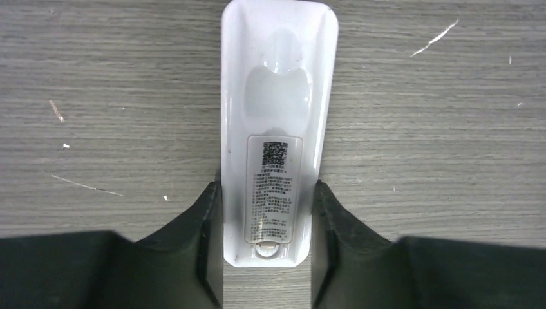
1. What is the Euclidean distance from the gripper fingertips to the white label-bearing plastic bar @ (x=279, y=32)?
It measures 7.8 cm.
